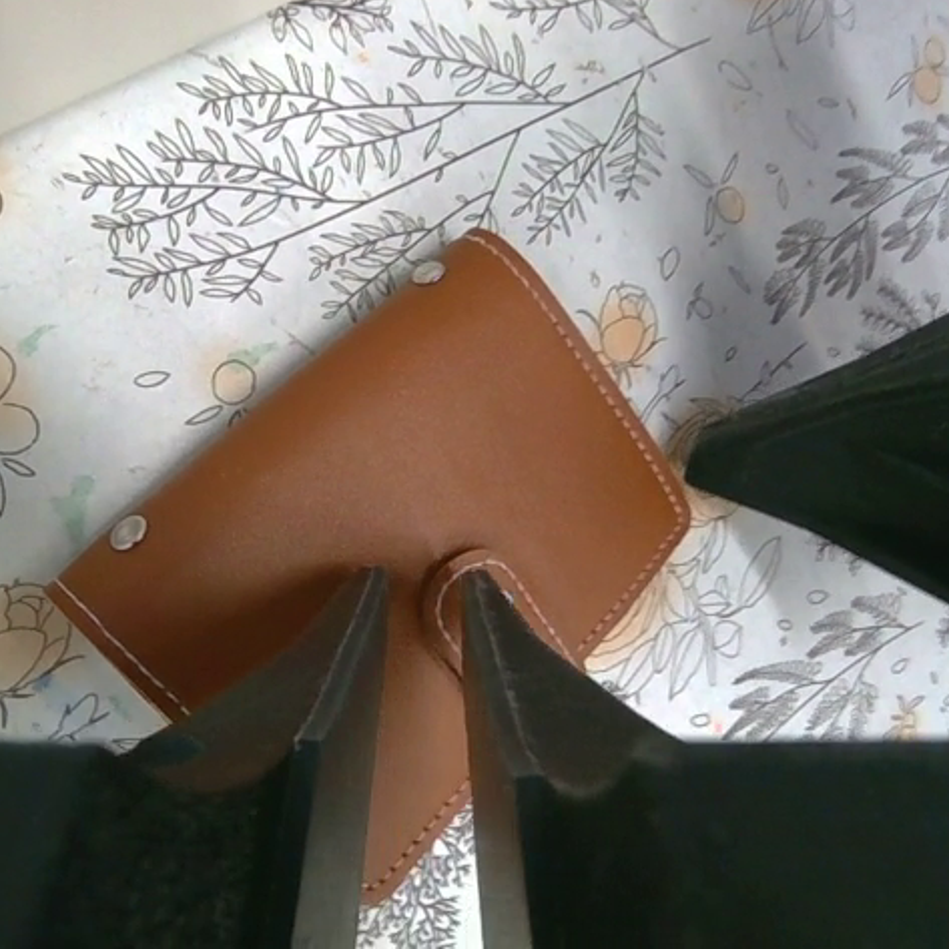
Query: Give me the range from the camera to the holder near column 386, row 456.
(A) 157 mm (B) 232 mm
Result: (A)
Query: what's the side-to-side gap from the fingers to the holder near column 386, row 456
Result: Left 7 mm
